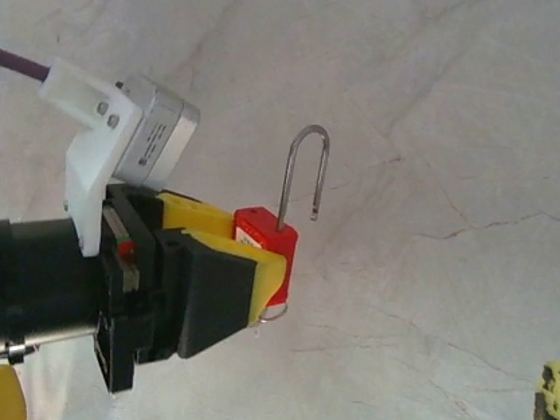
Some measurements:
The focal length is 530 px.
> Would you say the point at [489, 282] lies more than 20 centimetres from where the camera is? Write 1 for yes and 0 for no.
1
